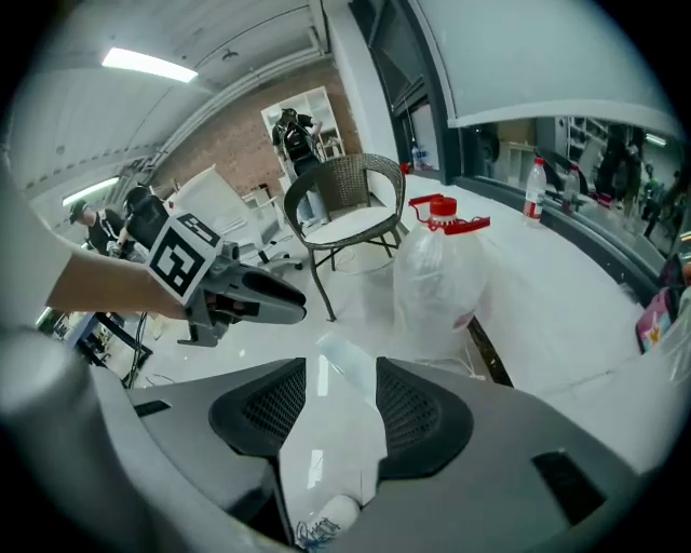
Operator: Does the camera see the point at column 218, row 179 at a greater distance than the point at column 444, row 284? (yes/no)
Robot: Yes.
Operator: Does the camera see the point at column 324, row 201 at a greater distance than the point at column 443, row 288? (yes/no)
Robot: Yes.
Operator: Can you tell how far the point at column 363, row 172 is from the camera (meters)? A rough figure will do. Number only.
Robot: 0.76
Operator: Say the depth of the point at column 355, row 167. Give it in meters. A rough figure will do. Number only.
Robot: 0.75
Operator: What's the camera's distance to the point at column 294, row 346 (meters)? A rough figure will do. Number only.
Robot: 0.75
